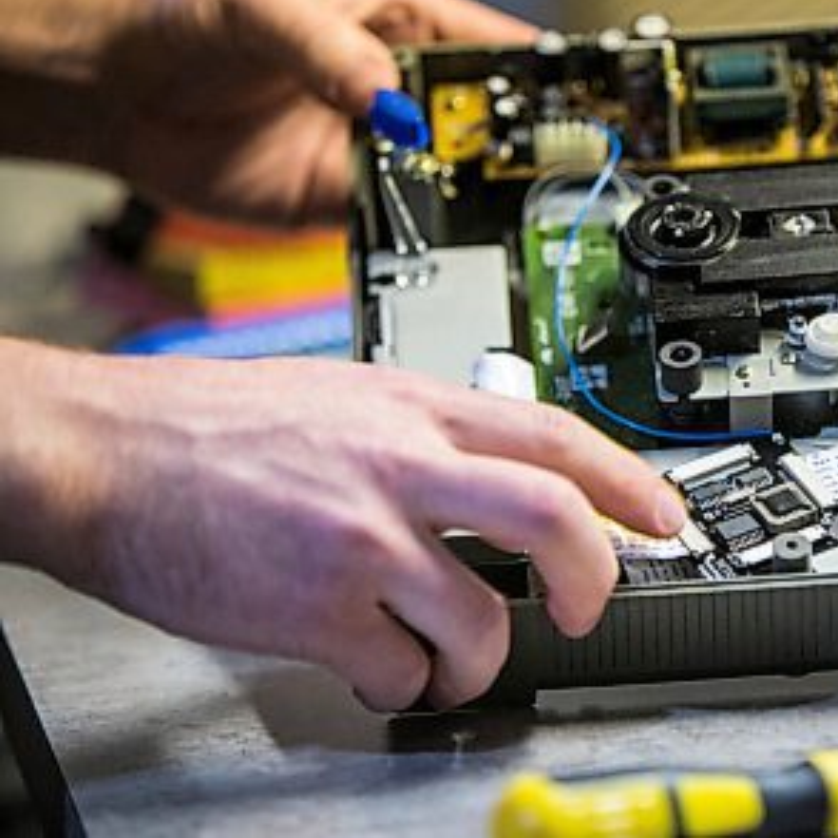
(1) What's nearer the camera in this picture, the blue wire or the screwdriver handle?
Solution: The screwdriver handle
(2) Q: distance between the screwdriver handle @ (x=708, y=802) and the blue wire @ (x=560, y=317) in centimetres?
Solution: 23 centimetres
